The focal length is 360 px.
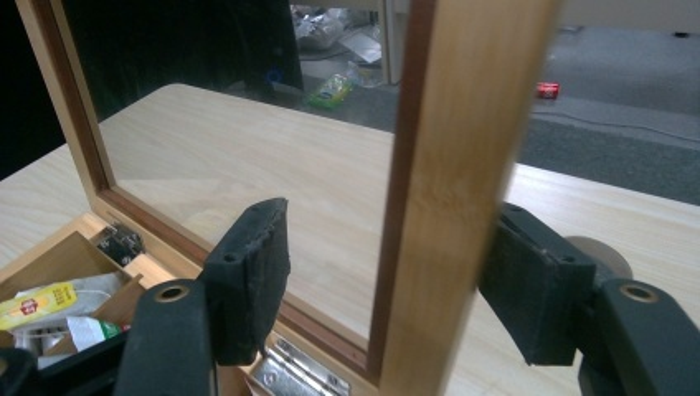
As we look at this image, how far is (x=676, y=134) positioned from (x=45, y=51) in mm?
1643

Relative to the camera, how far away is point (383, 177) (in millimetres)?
315

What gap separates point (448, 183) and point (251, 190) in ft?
0.90

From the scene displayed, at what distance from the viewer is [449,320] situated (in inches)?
3.45

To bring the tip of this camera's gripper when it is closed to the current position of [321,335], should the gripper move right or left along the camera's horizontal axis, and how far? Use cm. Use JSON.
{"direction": "left", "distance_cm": 1.9}

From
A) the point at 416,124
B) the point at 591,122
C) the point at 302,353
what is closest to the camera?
the point at 416,124

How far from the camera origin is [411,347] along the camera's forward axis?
0.321ft

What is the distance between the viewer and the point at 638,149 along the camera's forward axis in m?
1.19

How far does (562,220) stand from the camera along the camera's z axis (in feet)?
0.85

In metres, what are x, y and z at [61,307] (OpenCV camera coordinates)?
(-0.148, 0.056, 0.183)

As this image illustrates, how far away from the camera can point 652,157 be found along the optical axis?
45.57 inches

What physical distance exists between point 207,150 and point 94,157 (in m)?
0.19

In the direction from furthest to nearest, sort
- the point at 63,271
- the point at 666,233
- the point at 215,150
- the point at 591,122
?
the point at 591,122 → the point at 215,150 → the point at 666,233 → the point at 63,271

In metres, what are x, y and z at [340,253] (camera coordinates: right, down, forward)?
(-0.006, 0.040, 0.264)

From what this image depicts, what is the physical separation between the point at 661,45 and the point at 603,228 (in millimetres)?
1982

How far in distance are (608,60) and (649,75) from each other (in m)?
0.18

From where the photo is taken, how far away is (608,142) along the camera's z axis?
4.041ft

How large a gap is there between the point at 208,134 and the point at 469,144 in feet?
1.26

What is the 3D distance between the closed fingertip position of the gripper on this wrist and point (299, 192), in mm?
210

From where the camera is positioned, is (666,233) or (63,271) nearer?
(63,271)

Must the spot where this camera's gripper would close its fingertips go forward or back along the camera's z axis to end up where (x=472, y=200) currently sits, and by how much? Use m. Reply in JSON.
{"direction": "back", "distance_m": 0.040}

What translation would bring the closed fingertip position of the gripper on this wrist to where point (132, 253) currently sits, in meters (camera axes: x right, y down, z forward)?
(-0.126, 0.021, 0.081)

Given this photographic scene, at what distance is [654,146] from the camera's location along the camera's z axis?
119.1 cm

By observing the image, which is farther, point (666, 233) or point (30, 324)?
point (666, 233)

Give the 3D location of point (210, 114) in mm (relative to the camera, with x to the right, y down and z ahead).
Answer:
(-168, -103, 434)

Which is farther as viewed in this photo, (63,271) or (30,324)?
(63,271)

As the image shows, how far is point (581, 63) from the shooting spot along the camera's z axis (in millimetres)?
1593
